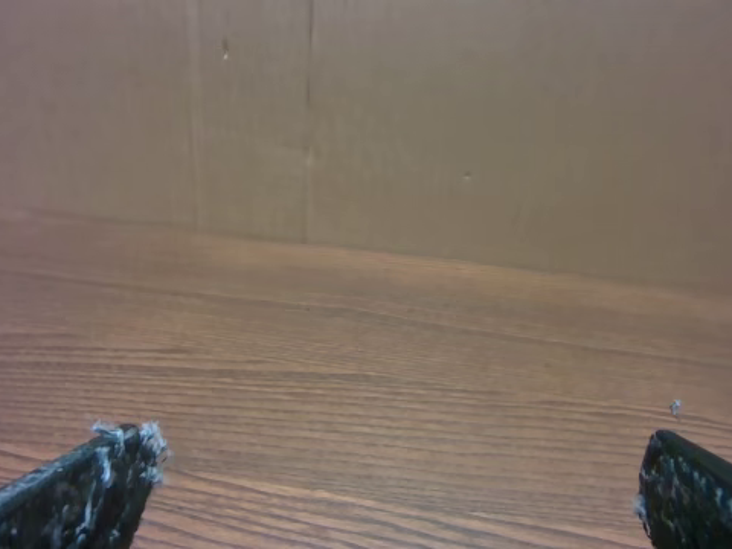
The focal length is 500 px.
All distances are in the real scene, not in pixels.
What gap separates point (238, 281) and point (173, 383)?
17.7 centimetres

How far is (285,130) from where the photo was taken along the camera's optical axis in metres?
0.602

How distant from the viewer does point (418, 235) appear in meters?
0.627

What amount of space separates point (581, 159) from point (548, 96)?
0.082 meters

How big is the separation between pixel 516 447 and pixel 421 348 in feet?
0.437

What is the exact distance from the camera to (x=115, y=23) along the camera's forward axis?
1.921 ft

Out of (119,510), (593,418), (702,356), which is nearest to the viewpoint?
(119,510)

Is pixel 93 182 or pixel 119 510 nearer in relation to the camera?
pixel 119 510

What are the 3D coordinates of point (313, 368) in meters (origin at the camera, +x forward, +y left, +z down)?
(0.418, 0.043, 0.078)

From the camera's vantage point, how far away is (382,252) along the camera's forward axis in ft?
2.112

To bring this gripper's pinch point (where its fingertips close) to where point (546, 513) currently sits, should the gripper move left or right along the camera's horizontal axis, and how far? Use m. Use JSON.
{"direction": "right", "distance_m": 0.105}

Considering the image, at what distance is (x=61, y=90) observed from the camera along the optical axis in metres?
0.629

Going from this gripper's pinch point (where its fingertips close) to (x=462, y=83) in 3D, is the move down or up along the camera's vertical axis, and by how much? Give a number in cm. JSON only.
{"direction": "up", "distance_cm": 24.8}

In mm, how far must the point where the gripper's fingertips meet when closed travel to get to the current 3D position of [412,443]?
267

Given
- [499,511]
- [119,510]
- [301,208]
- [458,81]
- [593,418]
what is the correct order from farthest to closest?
1. [301,208]
2. [458,81]
3. [593,418]
4. [499,511]
5. [119,510]

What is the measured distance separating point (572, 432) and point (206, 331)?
1.057ft

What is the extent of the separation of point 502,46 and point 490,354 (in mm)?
331

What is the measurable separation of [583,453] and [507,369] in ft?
0.334

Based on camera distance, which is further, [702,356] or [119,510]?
[702,356]

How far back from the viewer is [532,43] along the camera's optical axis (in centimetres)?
51.6

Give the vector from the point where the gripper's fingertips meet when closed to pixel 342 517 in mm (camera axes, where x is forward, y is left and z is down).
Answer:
(197, 20, 108)

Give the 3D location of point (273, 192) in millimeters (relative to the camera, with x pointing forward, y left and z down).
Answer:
(637, 115, -103)

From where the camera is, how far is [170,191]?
2.164ft

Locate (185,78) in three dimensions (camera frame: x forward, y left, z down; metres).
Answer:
(0.598, 0.212, -0.231)

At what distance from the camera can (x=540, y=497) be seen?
0.308 m

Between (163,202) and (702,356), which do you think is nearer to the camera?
(702,356)

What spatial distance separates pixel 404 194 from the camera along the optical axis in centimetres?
60.8
